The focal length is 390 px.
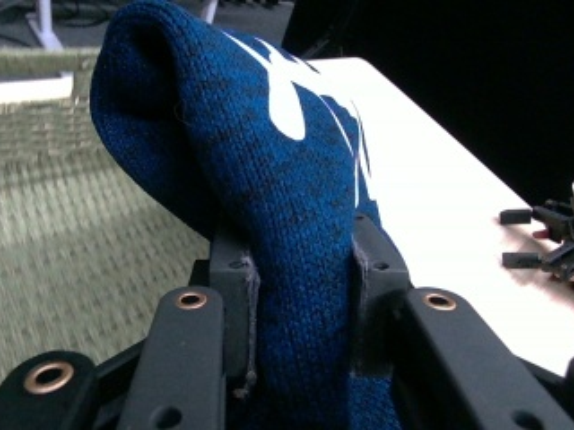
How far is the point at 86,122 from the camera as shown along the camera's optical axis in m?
0.366

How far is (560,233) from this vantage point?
0.574 meters

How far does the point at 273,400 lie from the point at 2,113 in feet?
1.151

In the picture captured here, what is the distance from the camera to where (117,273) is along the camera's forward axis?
32.4cm

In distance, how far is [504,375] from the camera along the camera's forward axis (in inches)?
2.23

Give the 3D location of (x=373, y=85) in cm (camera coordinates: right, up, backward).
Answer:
(16.4, 24.9, -75.9)

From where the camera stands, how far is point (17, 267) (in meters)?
0.293

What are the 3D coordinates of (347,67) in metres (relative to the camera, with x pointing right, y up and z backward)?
(0.114, 0.286, -0.762)

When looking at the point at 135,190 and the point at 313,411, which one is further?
the point at 135,190

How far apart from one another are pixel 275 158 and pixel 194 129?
20mm

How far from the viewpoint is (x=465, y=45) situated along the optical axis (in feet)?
4.031

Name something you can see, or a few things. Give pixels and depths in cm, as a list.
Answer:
- sweater (298, 223): 8.6 cm

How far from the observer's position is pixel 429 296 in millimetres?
77

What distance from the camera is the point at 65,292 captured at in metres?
0.297

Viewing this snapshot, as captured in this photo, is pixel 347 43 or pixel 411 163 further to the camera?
pixel 347 43

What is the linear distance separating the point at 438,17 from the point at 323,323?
4.914 ft

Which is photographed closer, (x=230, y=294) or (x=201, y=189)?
(x=230, y=294)

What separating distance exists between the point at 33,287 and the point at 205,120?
28.3 centimetres
